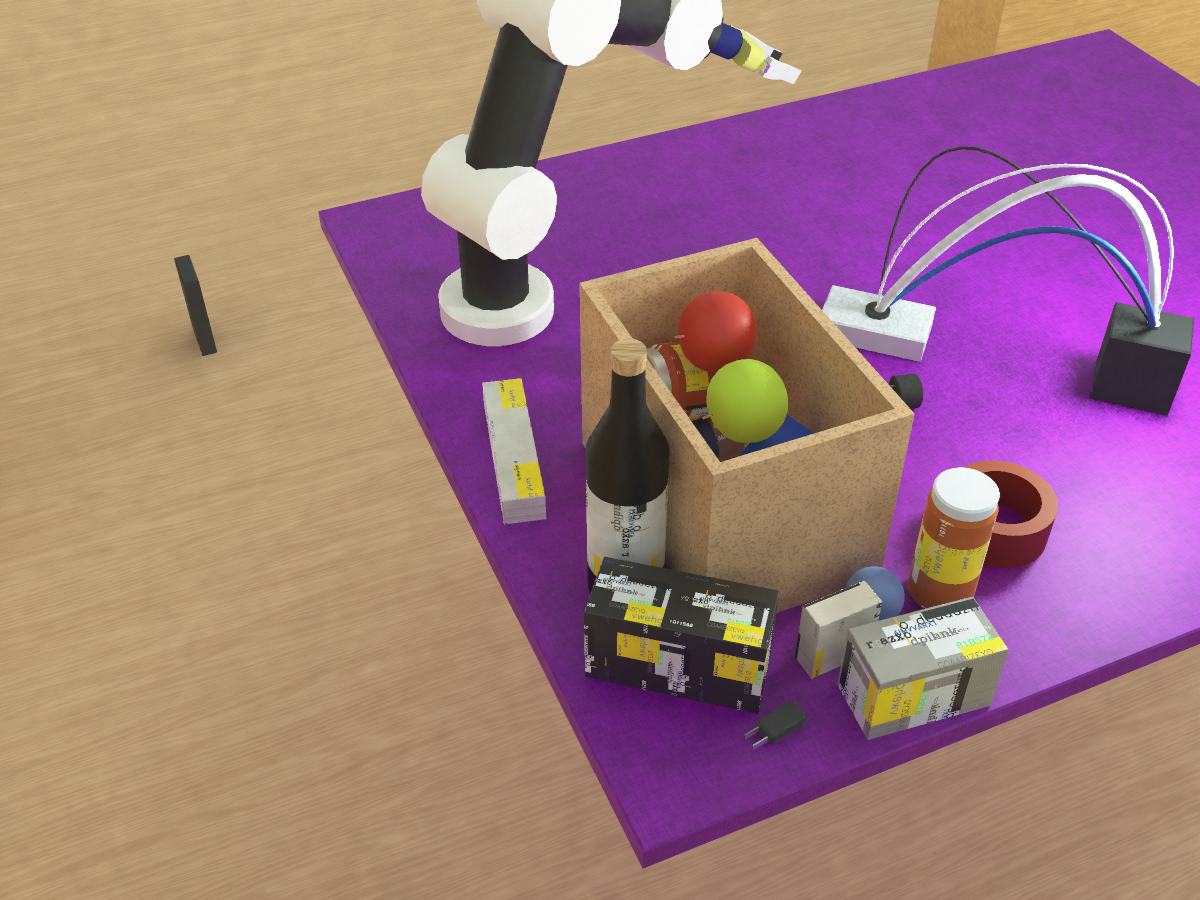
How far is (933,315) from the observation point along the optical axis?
1.609 m

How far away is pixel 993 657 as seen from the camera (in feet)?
3.844

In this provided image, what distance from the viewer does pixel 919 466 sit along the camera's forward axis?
1459 millimetres

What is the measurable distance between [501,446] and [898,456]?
433 mm

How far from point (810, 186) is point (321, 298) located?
1659 mm

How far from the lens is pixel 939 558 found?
1.253 meters

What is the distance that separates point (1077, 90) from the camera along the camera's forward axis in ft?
6.772

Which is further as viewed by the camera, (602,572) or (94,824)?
(94,824)

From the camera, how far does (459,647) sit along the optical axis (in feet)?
8.023

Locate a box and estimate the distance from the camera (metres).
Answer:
(679, 634), 1.174 metres

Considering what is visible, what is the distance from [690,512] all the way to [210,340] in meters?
2.086

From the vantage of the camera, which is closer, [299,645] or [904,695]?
[904,695]

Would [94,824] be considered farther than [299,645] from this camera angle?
No

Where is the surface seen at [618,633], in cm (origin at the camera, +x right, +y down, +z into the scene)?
(1.7, 16.4, 119.6)

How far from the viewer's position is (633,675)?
123.2cm

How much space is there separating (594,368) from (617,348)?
9.34 inches

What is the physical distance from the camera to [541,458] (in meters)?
1.471

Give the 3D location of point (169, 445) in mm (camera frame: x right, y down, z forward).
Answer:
(-916, -10, 2843)
